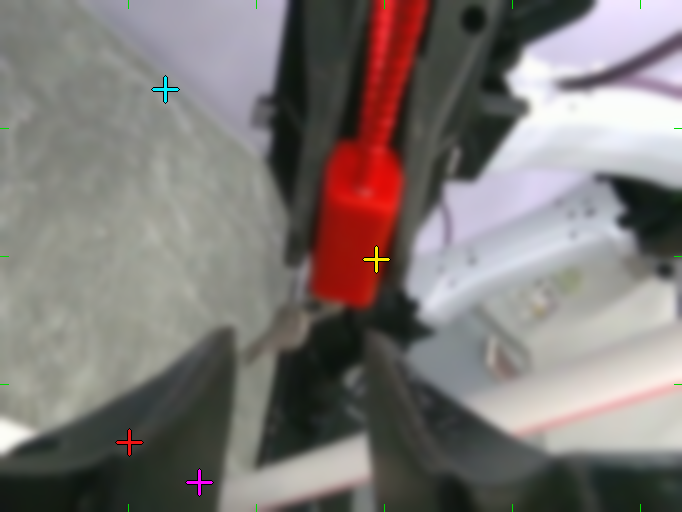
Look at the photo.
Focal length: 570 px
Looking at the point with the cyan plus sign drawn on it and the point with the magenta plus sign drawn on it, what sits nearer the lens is the point with the magenta plus sign drawn on it.
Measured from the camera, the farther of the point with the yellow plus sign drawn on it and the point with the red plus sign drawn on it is the point with the yellow plus sign drawn on it.
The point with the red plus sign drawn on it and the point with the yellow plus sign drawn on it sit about 3 inches from each other.
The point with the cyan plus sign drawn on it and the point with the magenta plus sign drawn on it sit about 25 inches from each other.
